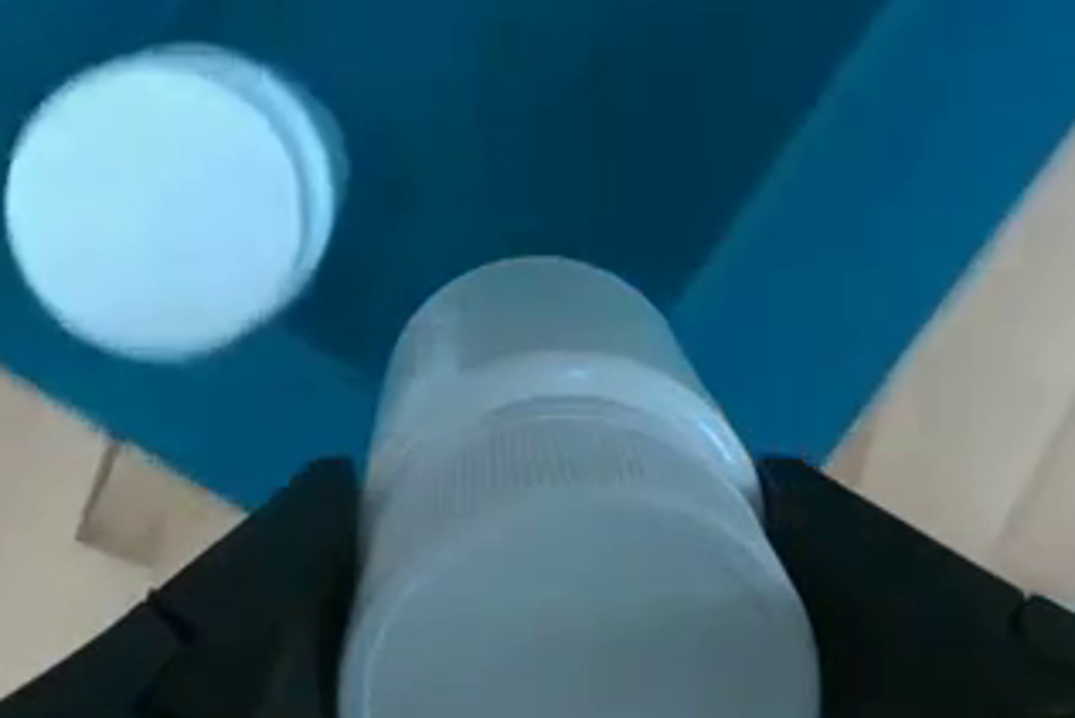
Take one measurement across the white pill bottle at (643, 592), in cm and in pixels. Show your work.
Real span ≈ 3.2 cm
Opposite edges: (362, 554), (803, 614)
Apparent span = sqrt((803 - 362)^2 + (614 - 554)^2) = 445 px
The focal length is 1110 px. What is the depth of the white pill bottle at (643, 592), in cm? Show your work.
Distance = focal length * real span / apparent span = 1110 * 3.2 / 445 = 8.0 cm
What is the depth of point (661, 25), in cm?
20.2
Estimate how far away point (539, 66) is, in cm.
20.2
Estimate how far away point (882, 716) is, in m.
0.075
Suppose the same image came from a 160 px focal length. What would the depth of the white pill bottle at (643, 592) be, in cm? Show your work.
Distance = focal length * real span / apparent span = 160 * 3.2 / 445 = 1.2 cm
